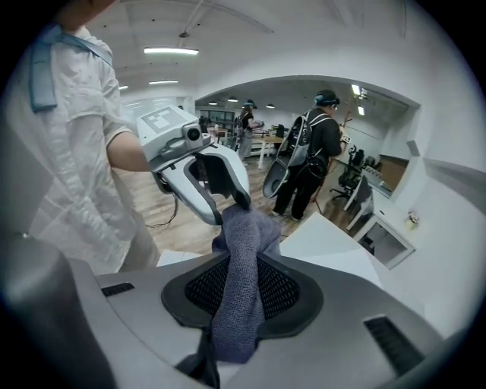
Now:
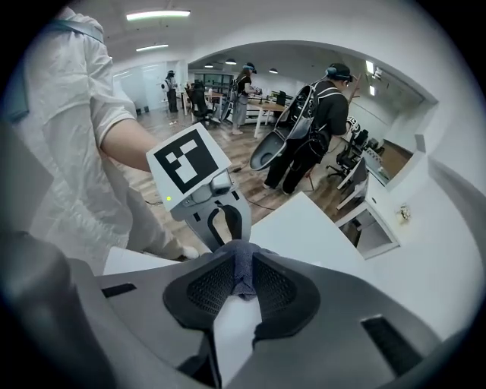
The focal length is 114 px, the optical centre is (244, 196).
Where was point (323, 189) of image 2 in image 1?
[330, 212]
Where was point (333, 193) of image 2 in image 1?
[341, 215]
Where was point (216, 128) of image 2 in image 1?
hidden
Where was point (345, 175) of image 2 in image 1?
[349, 195]
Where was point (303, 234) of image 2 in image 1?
[325, 250]
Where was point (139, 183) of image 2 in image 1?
[148, 209]
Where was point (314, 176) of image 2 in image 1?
[320, 201]
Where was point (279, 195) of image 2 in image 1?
[289, 222]
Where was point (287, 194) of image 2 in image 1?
[297, 220]
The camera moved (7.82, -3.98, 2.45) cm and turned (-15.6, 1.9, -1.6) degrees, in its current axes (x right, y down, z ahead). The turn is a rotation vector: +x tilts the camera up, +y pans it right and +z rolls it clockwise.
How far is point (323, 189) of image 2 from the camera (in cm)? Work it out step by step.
Same point in image 1: (330, 212)
Lens distortion: too large to triangulate
Estimated depth ~ 190.2 cm
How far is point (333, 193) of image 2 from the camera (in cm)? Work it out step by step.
Same point in image 1: (341, 215)
Lens distortion: too large to triangulate
Estimated depth ~ 188.6 cm
